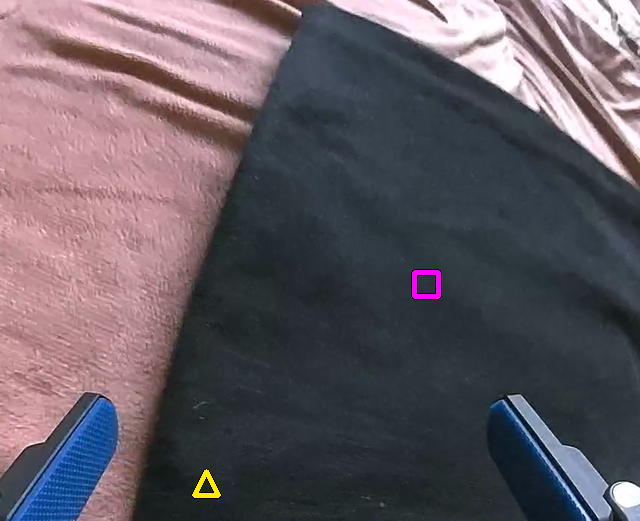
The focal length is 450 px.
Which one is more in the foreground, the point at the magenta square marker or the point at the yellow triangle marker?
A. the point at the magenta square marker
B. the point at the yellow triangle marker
B. the point at the yellow triangle marker
